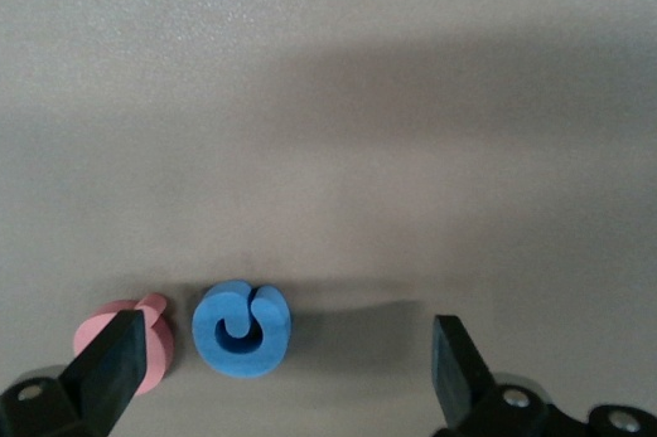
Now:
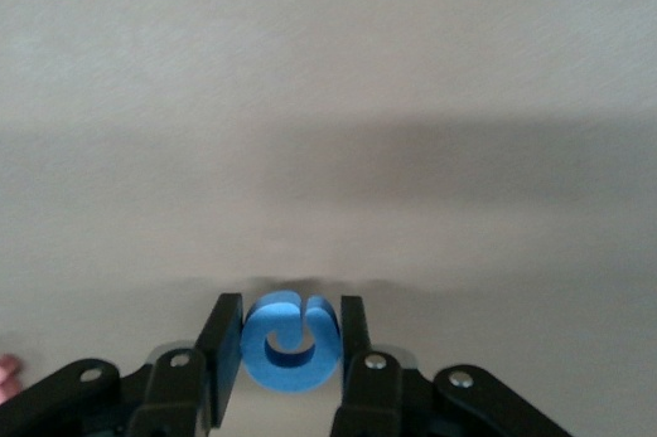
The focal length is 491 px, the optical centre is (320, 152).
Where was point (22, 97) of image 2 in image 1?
[102, 1]
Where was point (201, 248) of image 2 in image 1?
[332, 158]
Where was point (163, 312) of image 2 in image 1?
[294, 238]
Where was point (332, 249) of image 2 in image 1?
[492, 142]
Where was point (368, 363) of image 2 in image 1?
on the gripper
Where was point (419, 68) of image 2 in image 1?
out of view
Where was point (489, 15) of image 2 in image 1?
out of view
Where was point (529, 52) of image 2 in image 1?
out of view
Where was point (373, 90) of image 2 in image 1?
out of view
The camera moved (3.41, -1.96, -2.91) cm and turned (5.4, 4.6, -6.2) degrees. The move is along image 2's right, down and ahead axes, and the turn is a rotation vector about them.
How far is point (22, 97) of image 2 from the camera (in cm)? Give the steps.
Same point in image 1: (102, 1)
Lens distortion: small
Without the rotation = (102, 1) rotated by (-5.4, -4.6, 6.2) degrees = (75, 21)
Disparity in y = 21 - 97 = -76 px
Pixels from centre = 21 - 152 = -131 px
Depth = (focal length · move down - pixels from centre · move ahead) / disparity = (491 · (-1.96) - (-131) · (-2.91)) / (-76) = (-962.36 - 381.21) / (-76) = -1343.57 / (-76) = 17.7 cm
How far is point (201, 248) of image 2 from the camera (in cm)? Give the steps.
Same point in image 1: (332, 158)
Lens distortion: small
Without the rotation = (332, 158) rotated by (-5.4, -4.6, 6.2) degrees = (289, 204)
Disparity in x = 289 - 201 = 88 px
Pixels from centre = 289 - 320 = -31 px
Depth = (focal length · move right - pixels from centre · move ahead) / disparity = (491 · 3.41 - (-31) · (-2.91)) / 88 = (1674.31 - 90.21) / 88 = 1584.1 / 88 = 18.0 cm
